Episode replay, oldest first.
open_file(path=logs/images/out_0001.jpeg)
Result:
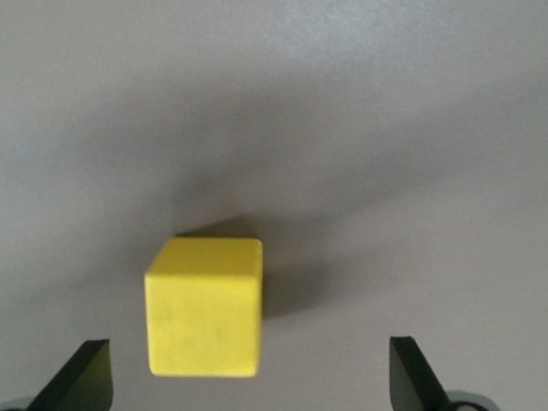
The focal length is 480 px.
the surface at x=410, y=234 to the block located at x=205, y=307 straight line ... 0.113 m
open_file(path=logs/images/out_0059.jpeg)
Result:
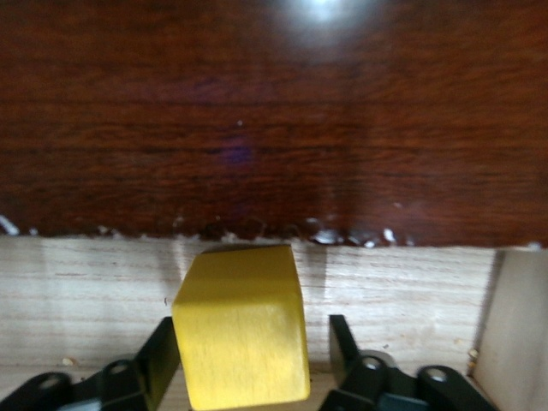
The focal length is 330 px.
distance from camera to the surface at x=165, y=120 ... 0.066 m
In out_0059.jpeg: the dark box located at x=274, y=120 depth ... 0.067 m
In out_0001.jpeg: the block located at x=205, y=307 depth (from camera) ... 0.212 m
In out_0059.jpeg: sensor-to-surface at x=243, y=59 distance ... 0.064 m
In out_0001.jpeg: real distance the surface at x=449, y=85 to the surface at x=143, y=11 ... 0.153 m
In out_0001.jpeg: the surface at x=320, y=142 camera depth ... 0.238 m
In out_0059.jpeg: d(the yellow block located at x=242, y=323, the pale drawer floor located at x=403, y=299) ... 0.099 m
